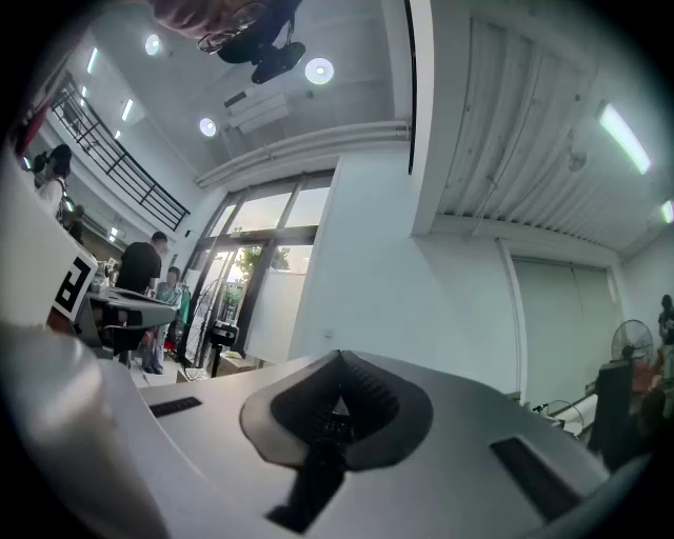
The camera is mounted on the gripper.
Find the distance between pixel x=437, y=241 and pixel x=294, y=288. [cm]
210 centimeters.
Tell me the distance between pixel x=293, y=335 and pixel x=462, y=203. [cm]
259 centimeters.
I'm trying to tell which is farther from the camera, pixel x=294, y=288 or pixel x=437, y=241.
Pixel x=294, y=288.
